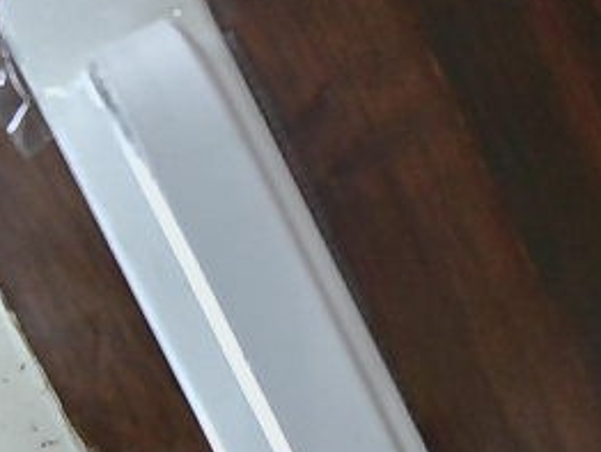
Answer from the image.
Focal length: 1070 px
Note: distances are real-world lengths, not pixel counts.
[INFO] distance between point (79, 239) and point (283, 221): 11 cm
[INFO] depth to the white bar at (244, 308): 15 cm
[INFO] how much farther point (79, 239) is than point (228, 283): 10 cm
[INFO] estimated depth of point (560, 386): 26 cm
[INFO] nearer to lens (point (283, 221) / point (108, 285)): Point (283, 221)
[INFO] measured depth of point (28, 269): 25 cm
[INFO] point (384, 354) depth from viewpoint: 25 cm
